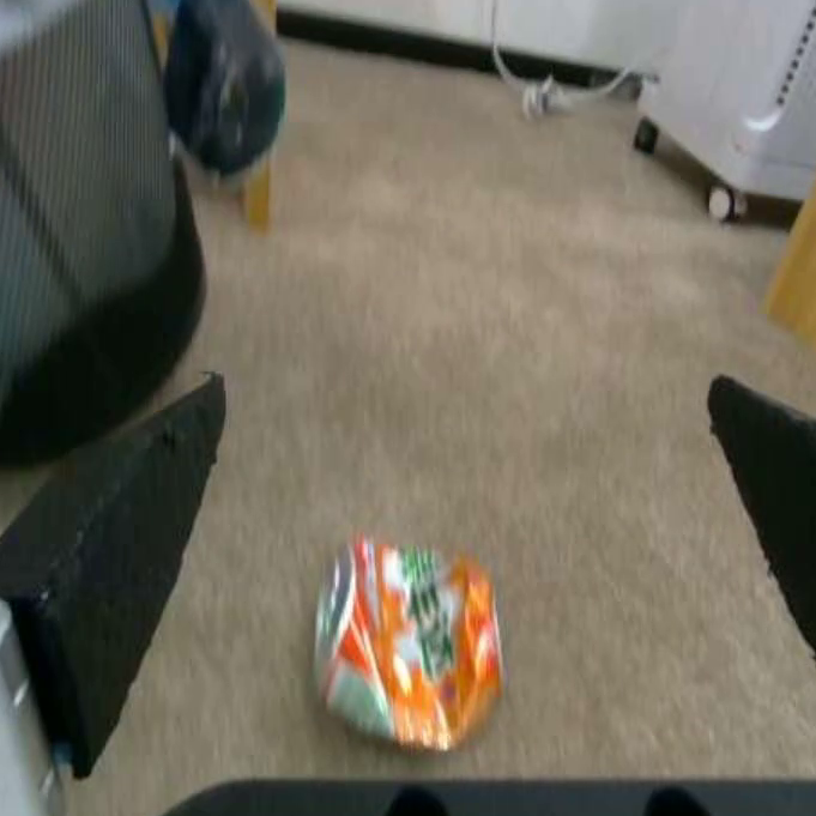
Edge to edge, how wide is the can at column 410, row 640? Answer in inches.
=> Approx. 4.1 inches.
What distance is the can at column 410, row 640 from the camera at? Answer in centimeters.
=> Approx. 32.0 centimeters.
